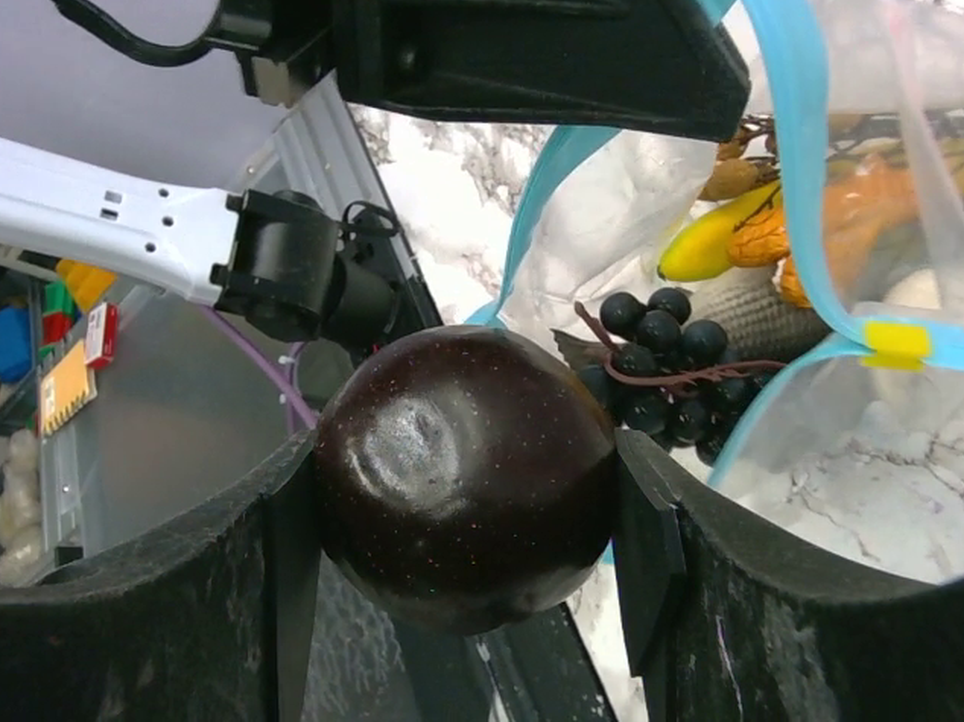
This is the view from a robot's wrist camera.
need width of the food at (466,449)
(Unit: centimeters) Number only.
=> 5.5
